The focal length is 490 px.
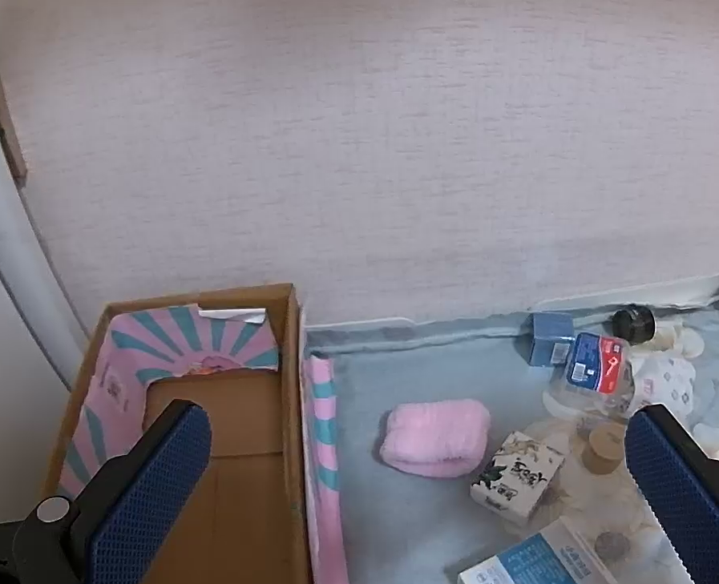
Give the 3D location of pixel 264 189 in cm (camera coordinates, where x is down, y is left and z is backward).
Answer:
(-8.0, 7.6, -37.9)

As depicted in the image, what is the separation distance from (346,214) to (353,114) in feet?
0.28

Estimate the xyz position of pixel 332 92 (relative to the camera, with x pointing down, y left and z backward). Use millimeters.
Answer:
(-138, 21, -323)

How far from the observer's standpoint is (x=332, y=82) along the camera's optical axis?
318 mm

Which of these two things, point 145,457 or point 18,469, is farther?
point 18,469

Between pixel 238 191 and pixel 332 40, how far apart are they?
0.466 ft

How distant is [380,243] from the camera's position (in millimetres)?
403

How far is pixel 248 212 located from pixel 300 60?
134mm

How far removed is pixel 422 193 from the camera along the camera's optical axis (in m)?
0.37

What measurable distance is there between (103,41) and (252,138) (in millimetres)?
141

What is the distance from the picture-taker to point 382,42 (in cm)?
29.5

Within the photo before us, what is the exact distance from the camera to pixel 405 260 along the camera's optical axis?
0.41 meters

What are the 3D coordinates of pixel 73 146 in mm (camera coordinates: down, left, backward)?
(-116, 232, -334)

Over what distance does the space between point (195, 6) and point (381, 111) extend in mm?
154

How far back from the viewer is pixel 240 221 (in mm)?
398

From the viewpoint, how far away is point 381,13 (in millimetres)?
283

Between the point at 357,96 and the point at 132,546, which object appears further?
the point at 357,96

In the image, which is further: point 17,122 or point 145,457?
point 17,122

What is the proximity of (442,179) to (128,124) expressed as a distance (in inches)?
9.72

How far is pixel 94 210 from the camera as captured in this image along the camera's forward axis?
0.37m

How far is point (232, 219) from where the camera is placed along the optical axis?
0.40 metres
